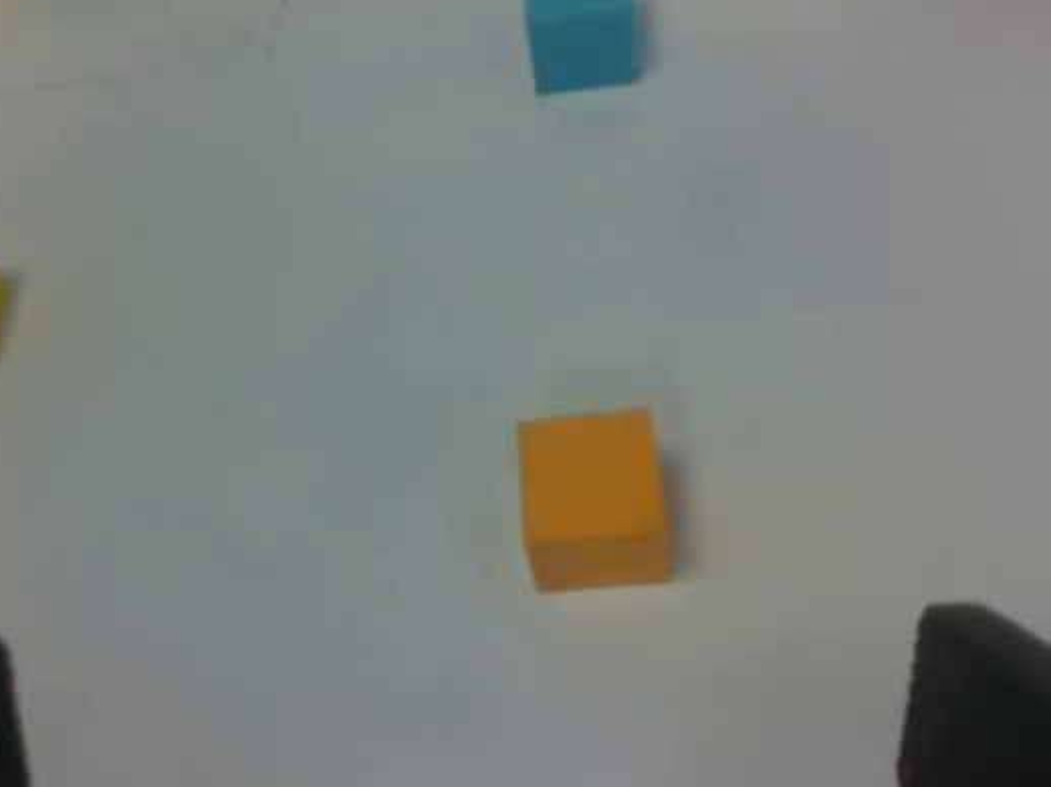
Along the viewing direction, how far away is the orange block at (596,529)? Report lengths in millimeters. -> 342 millimeters
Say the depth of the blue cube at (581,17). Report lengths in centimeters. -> 45.3 centimeters
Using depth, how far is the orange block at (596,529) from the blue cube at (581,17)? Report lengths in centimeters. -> 20.9 centimeters
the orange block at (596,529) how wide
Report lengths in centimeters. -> 3.9 centimeters
